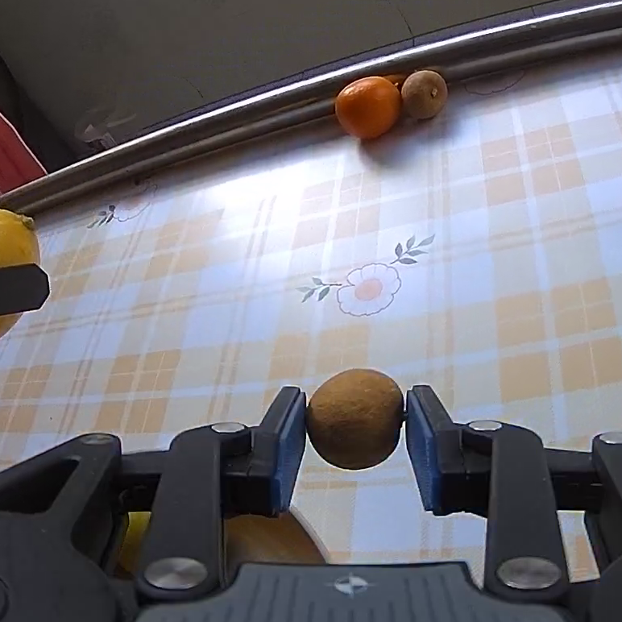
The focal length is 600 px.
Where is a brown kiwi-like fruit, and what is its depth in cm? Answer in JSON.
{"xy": [357, 409], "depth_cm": 13.0}
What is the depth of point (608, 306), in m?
0.224
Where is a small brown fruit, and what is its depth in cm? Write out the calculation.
Pixel: (425, 93)
Edge pixels: (424, 69), (424, 119)
Apparent size = 119 − 69 = 50 px
Actual size ≈ 2.9 cm
Depth = focal length × actual size ÷ apparent size = 600 × 2.9 ÷ 50 = 34.8 cm
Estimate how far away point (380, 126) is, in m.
0.344
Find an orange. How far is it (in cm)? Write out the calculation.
Pixel: (366, 107)
Edge pixels: (339, 123), (398, 91)
Apparent size = √((398 − 339)² + (123 − 91)²) = 67 px
Actual size ≈ 4.0 cm
Depth = focal length × actual size ÷ apparent size = 600 × 4.0 ÷ 67 = 35.8 cm
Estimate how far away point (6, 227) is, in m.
0.223
